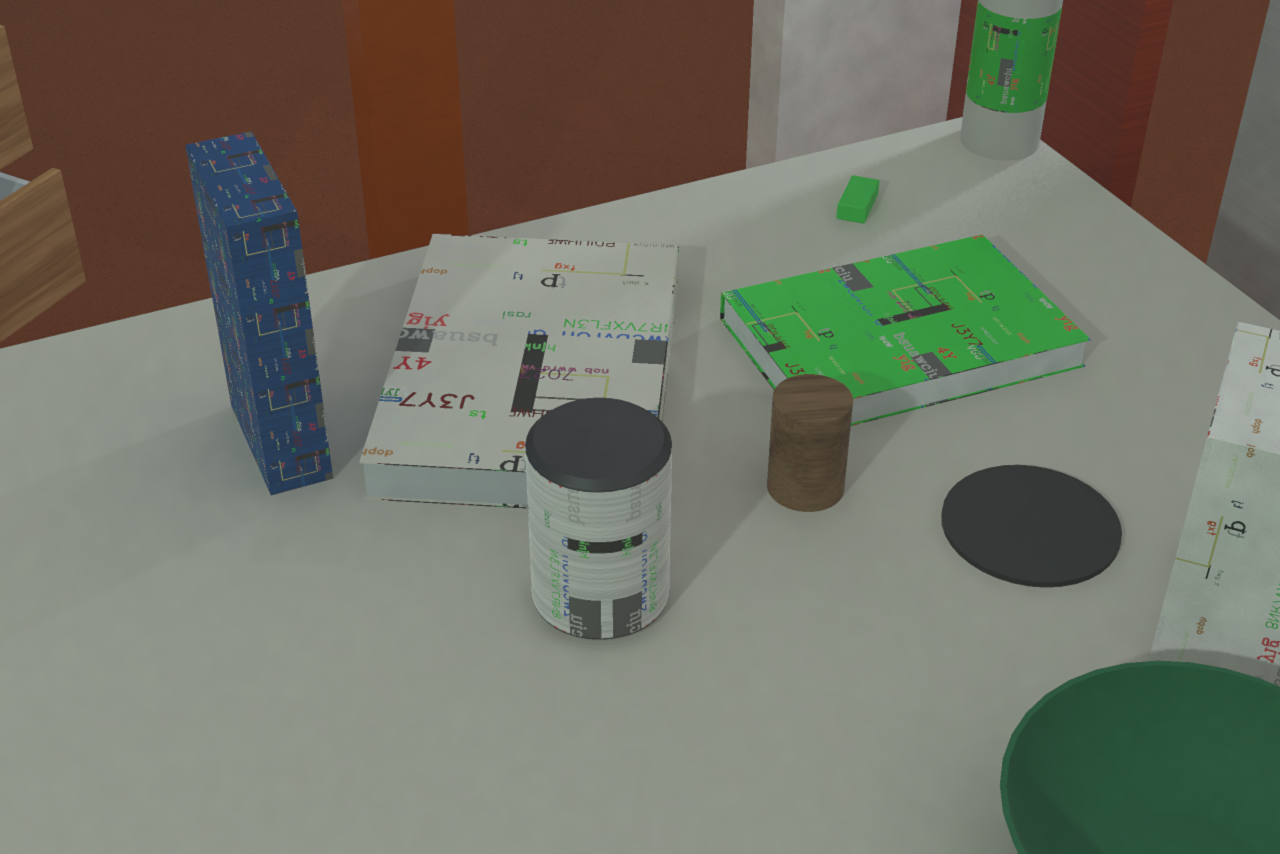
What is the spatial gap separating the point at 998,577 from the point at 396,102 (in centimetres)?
157.7

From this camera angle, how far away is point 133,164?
2929 millimetres

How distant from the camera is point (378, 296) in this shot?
3.855 feet

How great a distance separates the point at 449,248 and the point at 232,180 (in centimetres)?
25.2

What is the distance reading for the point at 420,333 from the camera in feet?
3.587

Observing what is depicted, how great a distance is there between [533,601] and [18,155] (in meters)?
1.235

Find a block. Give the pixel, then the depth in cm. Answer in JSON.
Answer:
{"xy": [857, 199], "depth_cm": 125.1}

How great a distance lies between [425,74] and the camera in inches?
92.57

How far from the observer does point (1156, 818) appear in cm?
82.7

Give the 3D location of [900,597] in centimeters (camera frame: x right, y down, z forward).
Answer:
(14.1, 9.2, 95.0)

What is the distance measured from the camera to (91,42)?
328.4cm

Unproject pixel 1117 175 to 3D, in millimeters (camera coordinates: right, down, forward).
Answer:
(582, -307, 2141)

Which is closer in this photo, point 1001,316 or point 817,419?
point 817,419

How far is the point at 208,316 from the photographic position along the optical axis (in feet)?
3.791

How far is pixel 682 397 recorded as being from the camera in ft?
3.573

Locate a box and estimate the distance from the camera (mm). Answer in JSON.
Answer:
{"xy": [261, 309], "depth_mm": 938}

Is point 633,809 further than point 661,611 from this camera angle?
No

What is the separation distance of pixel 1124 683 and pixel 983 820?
94mm
